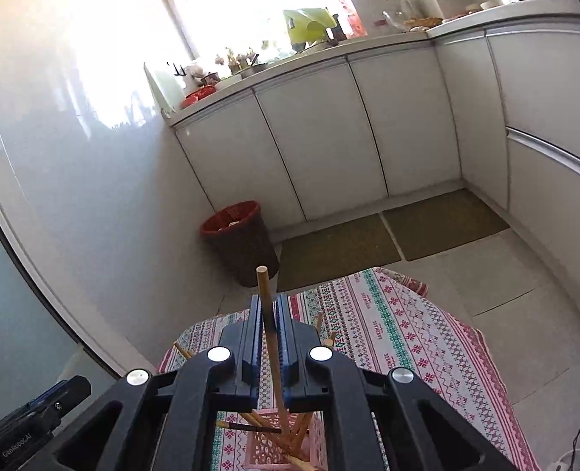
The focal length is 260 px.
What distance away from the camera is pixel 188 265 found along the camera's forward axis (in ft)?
3.042

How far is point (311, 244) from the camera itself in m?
1.216

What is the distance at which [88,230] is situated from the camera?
1.732 feet

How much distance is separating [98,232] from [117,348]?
1.070 feet

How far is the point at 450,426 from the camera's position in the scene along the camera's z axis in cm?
4.4

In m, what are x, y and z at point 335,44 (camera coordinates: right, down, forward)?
(0.270, -1.046, 1.144)

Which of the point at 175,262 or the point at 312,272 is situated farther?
the point at 312,272

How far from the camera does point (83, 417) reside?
40 millimetres

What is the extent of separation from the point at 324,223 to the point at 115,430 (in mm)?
1234

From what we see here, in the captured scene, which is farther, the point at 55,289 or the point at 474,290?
the point at 474,290

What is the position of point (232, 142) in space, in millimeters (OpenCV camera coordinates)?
(-242, -404, 1060)

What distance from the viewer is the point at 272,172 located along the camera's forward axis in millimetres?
1127

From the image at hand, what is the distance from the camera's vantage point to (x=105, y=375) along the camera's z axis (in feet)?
1.205

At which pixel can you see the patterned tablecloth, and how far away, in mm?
(401, 341), 376 mm

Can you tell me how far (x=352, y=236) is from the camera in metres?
1.152

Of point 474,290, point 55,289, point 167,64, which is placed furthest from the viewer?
point 167,64

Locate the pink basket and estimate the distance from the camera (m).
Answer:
(270, 451), 0.242 m

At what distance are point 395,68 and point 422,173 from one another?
19.12 inches

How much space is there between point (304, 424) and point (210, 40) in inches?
75.30
